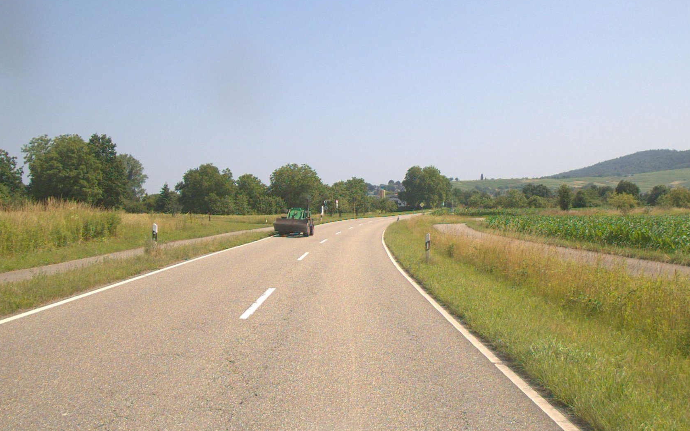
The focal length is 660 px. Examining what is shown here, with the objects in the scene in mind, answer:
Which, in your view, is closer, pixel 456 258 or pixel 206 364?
pixel 206 364

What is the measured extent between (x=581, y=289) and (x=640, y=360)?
4429 mm

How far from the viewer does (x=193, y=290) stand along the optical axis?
13161 mm

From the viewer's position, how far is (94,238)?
1128 inches

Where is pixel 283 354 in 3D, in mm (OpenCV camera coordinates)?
(-677, 1470, 7404)

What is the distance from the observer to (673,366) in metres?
6.02

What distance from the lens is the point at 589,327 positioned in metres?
8.79

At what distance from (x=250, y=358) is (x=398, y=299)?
5797 mm

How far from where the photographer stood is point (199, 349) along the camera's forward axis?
7530 mm

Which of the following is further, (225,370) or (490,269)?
(490,269)

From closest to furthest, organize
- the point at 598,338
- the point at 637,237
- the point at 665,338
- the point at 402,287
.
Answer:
the point at 665,338 → the point at 598,338 → the point at 402,287 → the point at 637,237

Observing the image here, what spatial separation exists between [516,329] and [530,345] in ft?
2.76

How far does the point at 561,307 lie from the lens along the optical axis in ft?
34.8

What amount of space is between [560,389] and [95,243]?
25616mm

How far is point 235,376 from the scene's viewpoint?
20.8 feet

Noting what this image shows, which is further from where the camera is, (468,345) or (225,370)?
(468,345)

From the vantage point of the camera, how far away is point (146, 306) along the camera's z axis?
35.5ft

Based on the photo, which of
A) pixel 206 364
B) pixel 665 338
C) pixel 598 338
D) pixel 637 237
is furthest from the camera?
pixel 637 237

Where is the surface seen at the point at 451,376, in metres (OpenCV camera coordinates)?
(1.04, 1.50, 6.50)

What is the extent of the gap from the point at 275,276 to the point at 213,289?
299 centimetres

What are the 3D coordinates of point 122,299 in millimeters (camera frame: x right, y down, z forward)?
(-3829, 1370, 11483)

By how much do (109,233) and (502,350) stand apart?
24.7 meters

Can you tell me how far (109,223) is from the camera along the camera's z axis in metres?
29.8
